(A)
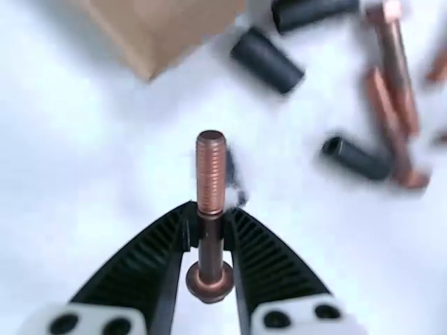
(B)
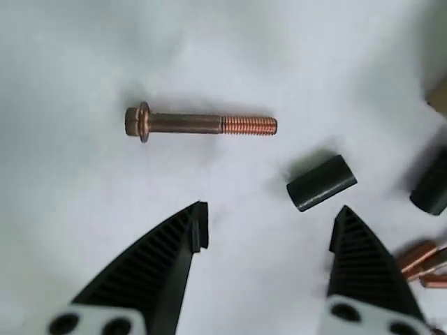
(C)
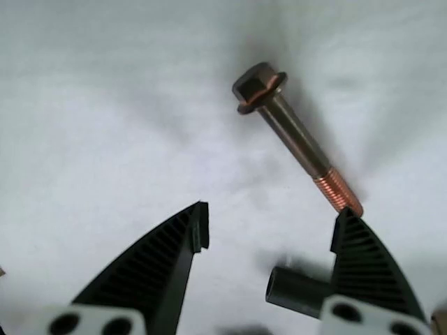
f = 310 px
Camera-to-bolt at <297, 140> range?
about 11.7 centimetres
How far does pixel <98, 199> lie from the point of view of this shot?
about 16.8 centimetres
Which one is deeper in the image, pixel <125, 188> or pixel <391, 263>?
pixel <125, 188>
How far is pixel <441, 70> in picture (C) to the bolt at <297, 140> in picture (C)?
about 5.2 centimetres
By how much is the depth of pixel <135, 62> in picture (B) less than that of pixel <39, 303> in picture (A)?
6.9 centimetres
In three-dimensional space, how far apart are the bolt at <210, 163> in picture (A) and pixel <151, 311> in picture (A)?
about 5.1 centimetres
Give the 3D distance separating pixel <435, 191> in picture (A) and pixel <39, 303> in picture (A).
about 26.7 centimetres
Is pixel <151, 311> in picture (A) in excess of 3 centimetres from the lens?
yes
